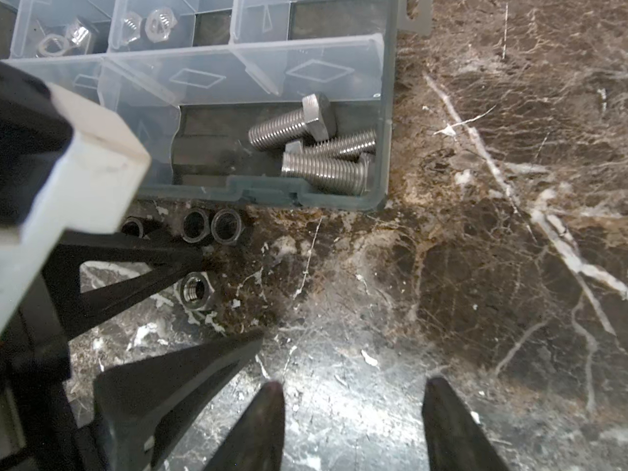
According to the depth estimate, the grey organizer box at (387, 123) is 14.2 centimeters from the camera.
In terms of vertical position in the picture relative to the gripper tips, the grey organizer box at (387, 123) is further up.
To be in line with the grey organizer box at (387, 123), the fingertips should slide 1.6 centimeters to the right.
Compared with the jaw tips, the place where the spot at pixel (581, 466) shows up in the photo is lower.
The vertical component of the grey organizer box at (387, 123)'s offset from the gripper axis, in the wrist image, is 5.4 centimeters up.
